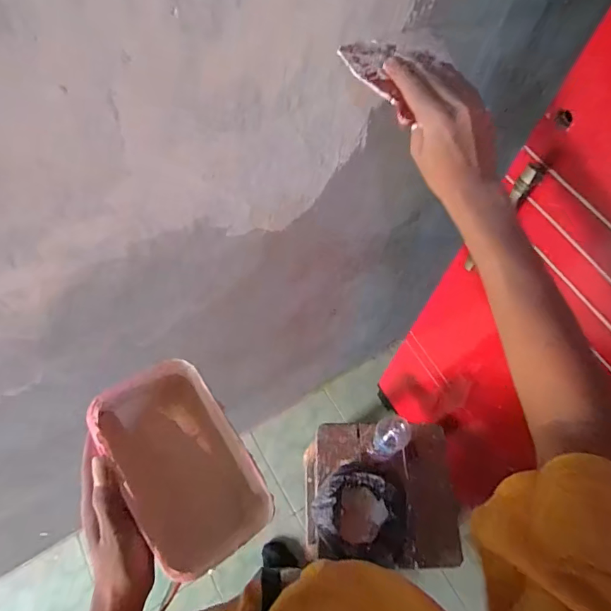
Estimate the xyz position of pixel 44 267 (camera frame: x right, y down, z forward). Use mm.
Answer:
(-270, -39, 449)

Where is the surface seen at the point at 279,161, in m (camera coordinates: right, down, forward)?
(-0.032, -0.177, 0.529)

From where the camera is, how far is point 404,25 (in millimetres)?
458

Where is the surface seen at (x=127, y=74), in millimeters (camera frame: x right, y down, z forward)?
(-143, -185, 347)

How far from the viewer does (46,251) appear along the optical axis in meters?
0.433

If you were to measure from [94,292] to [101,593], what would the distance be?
0.316 metres

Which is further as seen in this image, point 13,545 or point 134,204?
point 13,545

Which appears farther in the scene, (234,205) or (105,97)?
(234,205)

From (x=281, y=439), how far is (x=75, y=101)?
1.235 meters

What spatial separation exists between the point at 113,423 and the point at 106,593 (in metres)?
0.152

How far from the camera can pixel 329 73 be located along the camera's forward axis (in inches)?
18.08

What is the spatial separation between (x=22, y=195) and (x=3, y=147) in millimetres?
48

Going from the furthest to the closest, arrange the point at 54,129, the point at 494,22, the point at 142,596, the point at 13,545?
the point at 13,545
the point at 494,22
the point at 142,596
the point at 54,129

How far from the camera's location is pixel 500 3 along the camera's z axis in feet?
1.686

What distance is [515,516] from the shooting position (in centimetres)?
30.8

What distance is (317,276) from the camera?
2.773 ft

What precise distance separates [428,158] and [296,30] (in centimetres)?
17.1

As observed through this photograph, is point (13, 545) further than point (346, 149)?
Yes

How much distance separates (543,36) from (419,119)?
1.146 ft

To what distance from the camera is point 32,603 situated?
47.52 inches

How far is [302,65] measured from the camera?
1.418ft

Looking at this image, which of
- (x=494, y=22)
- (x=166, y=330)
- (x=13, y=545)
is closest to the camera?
(x=494, y=22)

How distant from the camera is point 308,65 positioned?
437 millimetres
